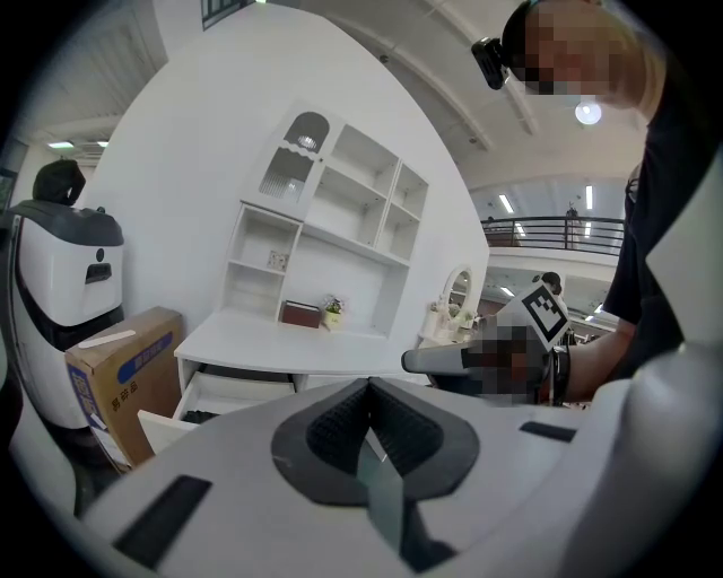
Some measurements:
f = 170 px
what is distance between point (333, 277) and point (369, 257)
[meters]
Around 0.288 m, point to point.
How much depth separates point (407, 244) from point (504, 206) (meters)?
Approximately 2.880 m.
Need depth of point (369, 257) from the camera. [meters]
Approximately 1.172 m.
